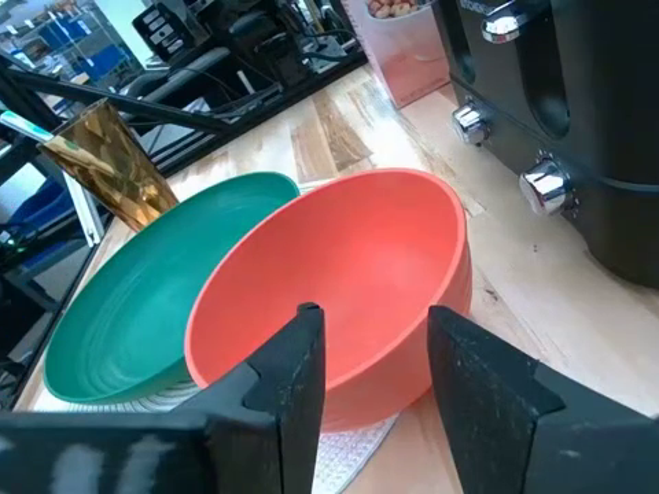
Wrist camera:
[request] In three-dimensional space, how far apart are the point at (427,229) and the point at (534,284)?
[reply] 6.4cm
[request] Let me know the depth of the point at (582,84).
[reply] 17.6cm
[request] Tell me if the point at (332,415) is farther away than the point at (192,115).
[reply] no
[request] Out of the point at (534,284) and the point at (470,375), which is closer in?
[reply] the point at (470,375)
